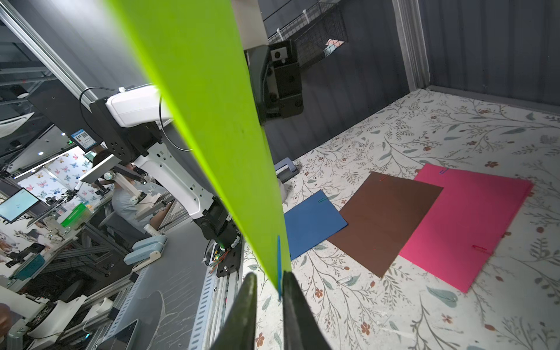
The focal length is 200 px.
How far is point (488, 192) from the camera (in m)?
0.330
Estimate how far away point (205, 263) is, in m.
0.599
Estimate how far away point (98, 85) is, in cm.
67.4
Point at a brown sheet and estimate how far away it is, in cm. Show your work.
Pixel: (386, 209)
Opposite edges: (354, 193), (412, 233)
Apparent span = sqrt((412 - 354)^2 + (233 - 193)^2) = 70 px
Physical span ≈ 14.3 cm
Depth = focal length * physical span / apparent span = 200 * 14.3 / 70 = 40.9 cm
